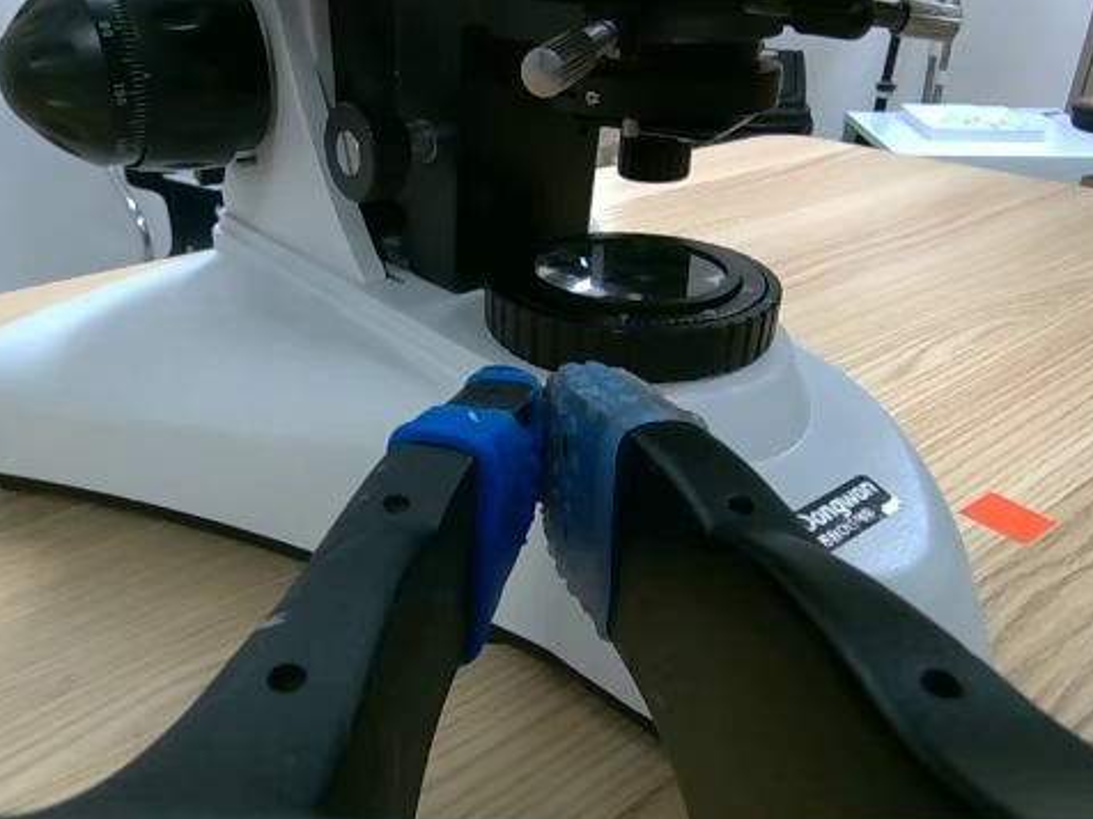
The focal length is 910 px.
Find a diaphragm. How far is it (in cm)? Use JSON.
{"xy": [676, 81], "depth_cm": 16.3}
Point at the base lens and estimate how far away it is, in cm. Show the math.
Position in the image: (630, 274)
Edge pixels: (535, 262), (735, 276)
Apparent size = sqrt((735 - 535)^2 + (276 - 262)^2) = 200 px
Real size ≈ 4.3 cm
Depth = focal length * real size / apparent size = 910 * 4.3 / 200 = 19.6 cm
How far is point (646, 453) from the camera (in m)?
0.103
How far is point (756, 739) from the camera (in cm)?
8.3
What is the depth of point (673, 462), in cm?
10.0
